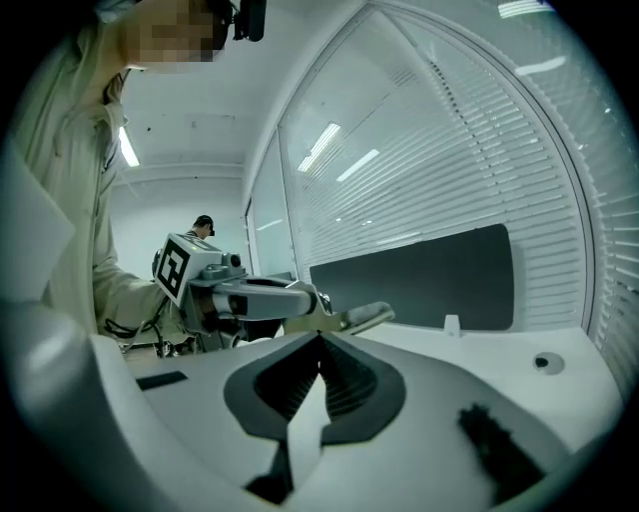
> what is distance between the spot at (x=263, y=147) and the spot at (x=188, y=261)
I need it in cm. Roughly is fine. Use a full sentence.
From the spot at (x=263, y=147) to the spot at (x=188, y=261) it is 220 centimetres.
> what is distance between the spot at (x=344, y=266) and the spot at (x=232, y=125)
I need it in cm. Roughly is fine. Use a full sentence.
From the spot at (x=344, y=266) to the spot at (x=232, y=125) it is 351 centimetres.
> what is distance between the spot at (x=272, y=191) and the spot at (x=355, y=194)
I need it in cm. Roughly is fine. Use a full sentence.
From the spot at (x=272, y=191) to the spot at (x=355, y=194) it is 113 centimetres.
